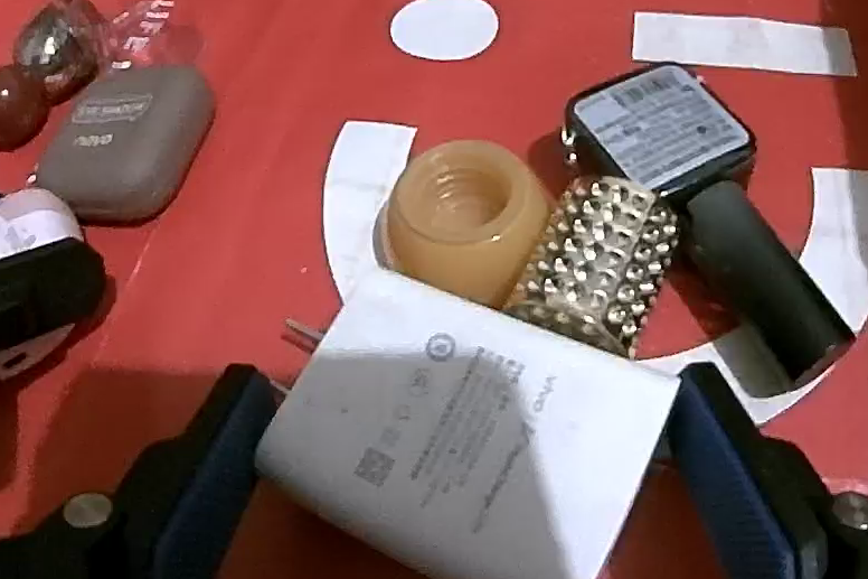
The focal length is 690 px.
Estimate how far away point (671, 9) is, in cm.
19.3
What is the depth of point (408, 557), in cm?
9.0
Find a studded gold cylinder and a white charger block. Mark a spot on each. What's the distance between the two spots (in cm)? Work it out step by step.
Studded gold cylinder: pixel (591, 280), depth ≈ 11.7 cm
White charger block: pixel (479, 447), depth ≈ 9.5 cm
Difference in the image plane ≈ 3.0 cm
Depth difference = 11.7 - 9.5 = 2.2 cm
Straight-line distance = √(difference in the image plane² + depth difference²) = √(3.0² + 2.2²) = 3.7 cm
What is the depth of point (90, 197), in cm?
15.7
